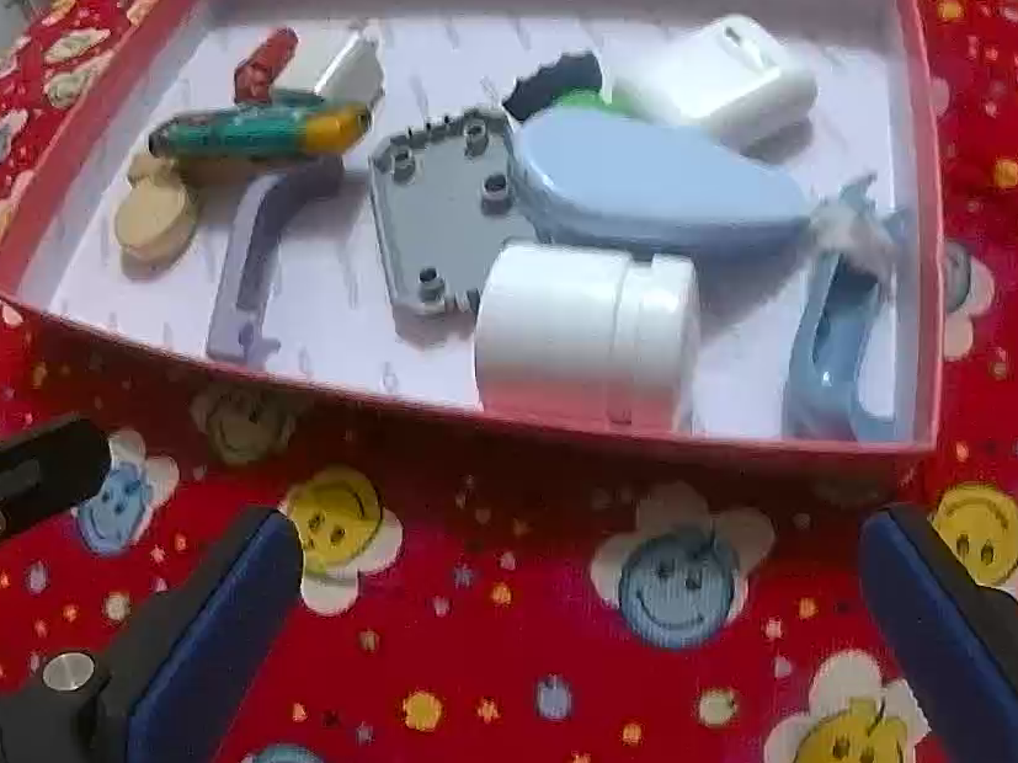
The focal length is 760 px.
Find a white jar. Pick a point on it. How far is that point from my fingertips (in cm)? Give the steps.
Where the fingertips would meet: at (589, 512), depth ≈ 12.9 cm
White jar: at (584, 325), depth ≈ 15.1 cm
Forward = object depth − fingertip depth = 15.1 − 12.9 = 2.2 cm
Right of the fingertips ≈ -0.1 cm
Down from the fingertips ≈ -3.2 cm
Straight-line distance = √(forward² + right² + down²) = √(2.2² + (-0.1)² + (-3.2)²) = 3.9 cm
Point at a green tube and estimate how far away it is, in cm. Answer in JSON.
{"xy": [250, 132], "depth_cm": 20.8}
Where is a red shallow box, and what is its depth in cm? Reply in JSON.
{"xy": [921, 166], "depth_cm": 18.2}
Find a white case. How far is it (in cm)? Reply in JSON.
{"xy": [723, 81], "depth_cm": 20.4}
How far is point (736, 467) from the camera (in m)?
0.16
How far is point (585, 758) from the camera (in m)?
0.14
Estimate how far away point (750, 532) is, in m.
0.17
